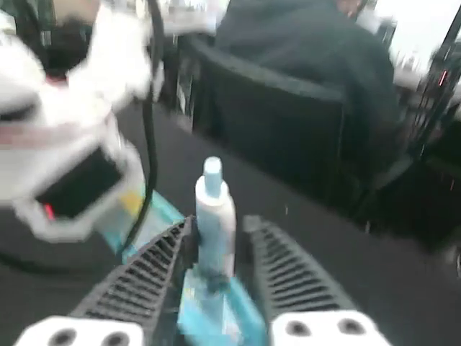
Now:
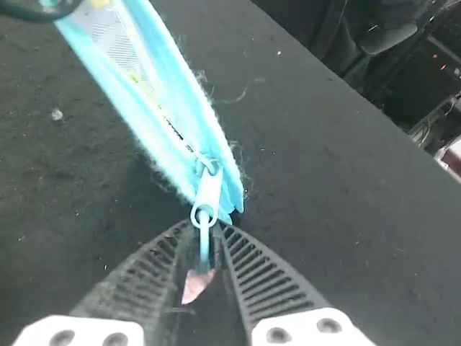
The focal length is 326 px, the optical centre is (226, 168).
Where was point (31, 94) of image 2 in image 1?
[65, 284]
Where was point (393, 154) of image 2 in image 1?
[416, 298]
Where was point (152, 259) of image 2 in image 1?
on the gripper
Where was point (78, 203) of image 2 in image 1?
out of view
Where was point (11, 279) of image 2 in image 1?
out of view
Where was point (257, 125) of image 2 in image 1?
hidden
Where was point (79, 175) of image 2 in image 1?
out of view
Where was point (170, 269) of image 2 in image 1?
on the gripper
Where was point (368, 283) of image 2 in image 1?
out of view
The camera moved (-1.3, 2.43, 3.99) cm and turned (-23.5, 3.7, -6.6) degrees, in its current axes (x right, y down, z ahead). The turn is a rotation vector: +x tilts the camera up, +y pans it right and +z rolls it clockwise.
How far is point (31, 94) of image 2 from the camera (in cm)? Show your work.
Match in image 1: (65, 284)
Lens distortion: small
Without the rotation = (65, 284) rotated by (23.5, -3.7, 6.6) degrees = (41, 127)
Disparity in y = 127 − 94 = 33 px
Pixels from centre = 127 − 168 = -41 px
Depth = (focal length × move down − pixels from centre × move ahead) ÷ disparity = (326 × 2.43 − (-41) × 3.99) ÷ 33 = (792.18 − (-163.59)) ÷ 33 = 955.77 ÷ 33 = 29.0 cm
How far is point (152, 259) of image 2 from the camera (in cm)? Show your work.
Match in image 1: it moves with the camera, so can't triangulate
Estimated depth ≈ 10.2 cm
